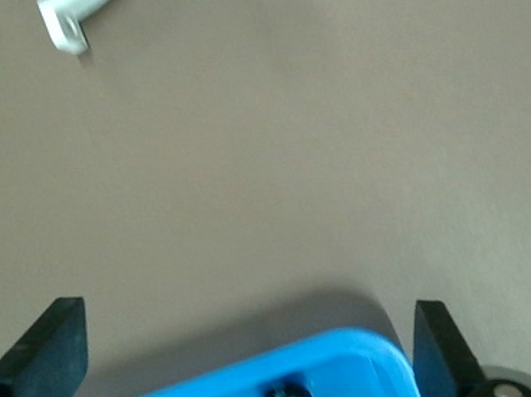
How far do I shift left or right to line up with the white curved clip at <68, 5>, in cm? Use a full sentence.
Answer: The left/right displacement of the white curved clip at <68, 5> relative to the tool tip is 11 centimeters to the left.
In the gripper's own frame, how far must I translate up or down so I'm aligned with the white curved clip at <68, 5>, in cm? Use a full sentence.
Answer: The TCP, moving up or down in the gripper frame to center on the white curved clip at <68, 5>, needs to go 11 centimeters up.
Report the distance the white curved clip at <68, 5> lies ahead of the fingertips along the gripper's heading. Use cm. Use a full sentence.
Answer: The remaining forward travel before the fingers are even with the white curved clip at <68, 5> is 15 centimeters.
